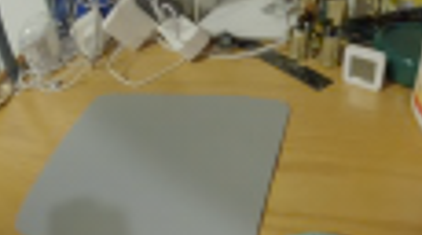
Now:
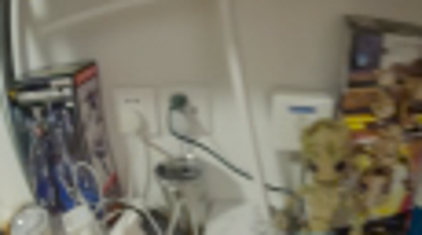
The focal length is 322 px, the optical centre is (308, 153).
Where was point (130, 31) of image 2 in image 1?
out of view
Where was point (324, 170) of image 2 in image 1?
out of view
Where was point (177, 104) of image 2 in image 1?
out of view
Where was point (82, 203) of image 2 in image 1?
[94, 9]
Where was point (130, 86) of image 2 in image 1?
out of view
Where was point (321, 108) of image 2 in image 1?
out of view
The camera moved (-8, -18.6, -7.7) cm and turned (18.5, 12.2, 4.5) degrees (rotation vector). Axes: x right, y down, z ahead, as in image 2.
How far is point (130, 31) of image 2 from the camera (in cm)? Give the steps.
Match in image 1: out of view, so can't triangulate
Depth ~ 43.5 cm
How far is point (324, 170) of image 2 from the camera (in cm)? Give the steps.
Match in image 1: out of view, so can't triangulate
Depth ~ 43.6 cm
